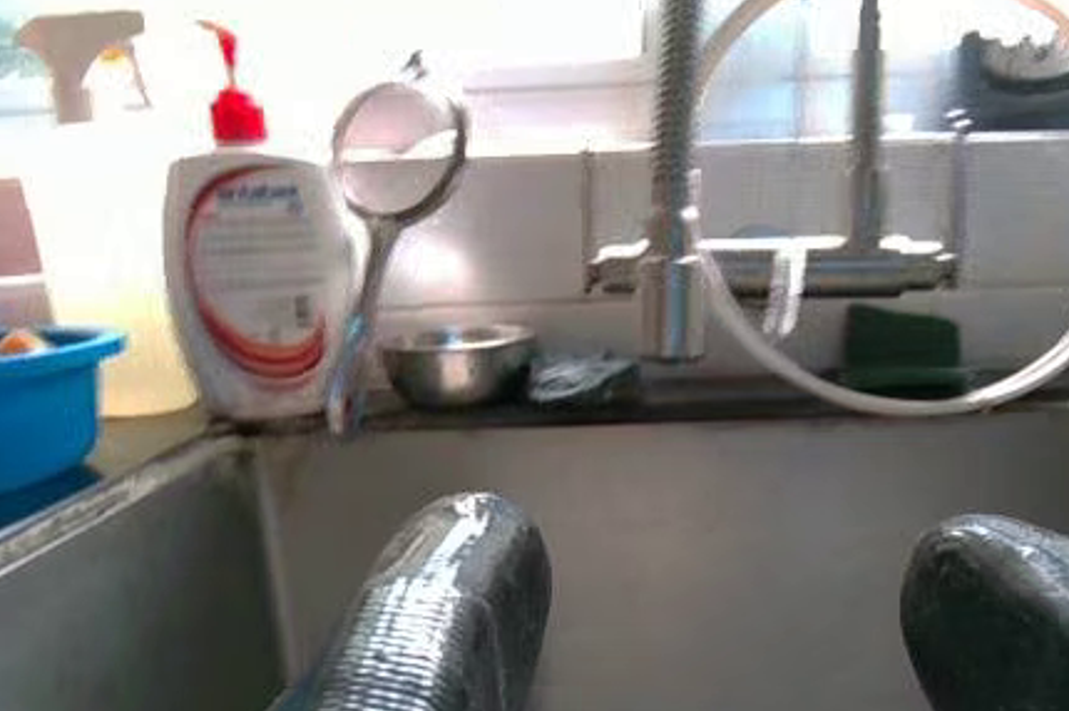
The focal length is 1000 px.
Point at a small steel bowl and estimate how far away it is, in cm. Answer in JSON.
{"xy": [453, 364], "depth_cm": 49.8}
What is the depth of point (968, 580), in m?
0.092
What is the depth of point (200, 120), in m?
0.490
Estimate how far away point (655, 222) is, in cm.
33.6
